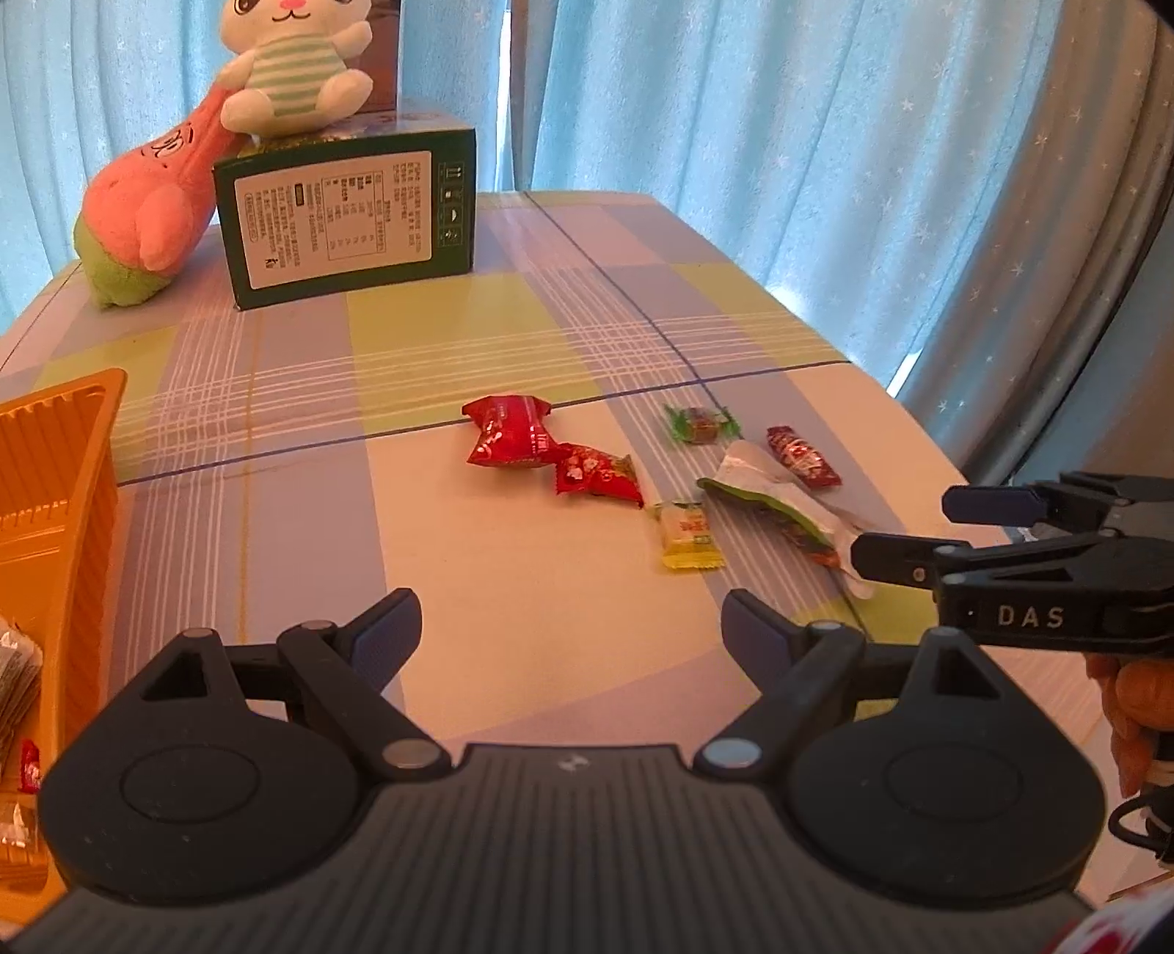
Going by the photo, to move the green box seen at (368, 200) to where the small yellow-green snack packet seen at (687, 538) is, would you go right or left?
right
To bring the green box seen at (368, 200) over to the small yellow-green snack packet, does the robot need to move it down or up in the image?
down
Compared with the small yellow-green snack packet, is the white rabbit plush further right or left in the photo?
left
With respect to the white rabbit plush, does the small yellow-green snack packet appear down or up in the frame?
down
